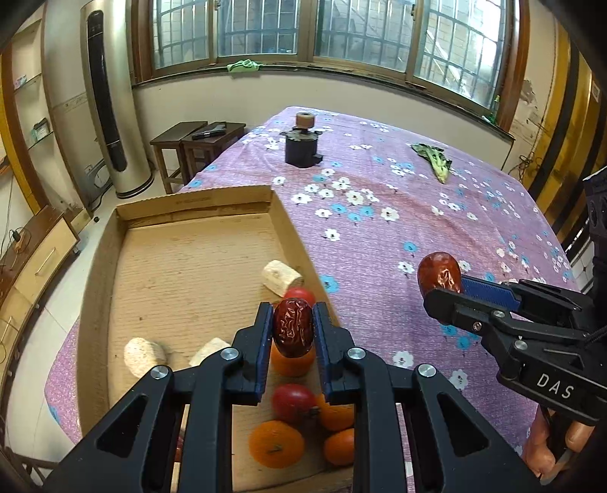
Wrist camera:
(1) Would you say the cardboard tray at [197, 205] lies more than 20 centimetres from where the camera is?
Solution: Yes
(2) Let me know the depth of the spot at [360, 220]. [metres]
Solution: 0.308 metres
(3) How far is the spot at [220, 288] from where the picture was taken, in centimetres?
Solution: 21.4 centimetres
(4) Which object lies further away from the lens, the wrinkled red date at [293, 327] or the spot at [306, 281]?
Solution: The spot at [306, 281]
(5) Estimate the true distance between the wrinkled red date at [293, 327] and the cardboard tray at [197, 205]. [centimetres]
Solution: 21.3 centimetres
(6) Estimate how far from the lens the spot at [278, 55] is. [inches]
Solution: 42.9 inches
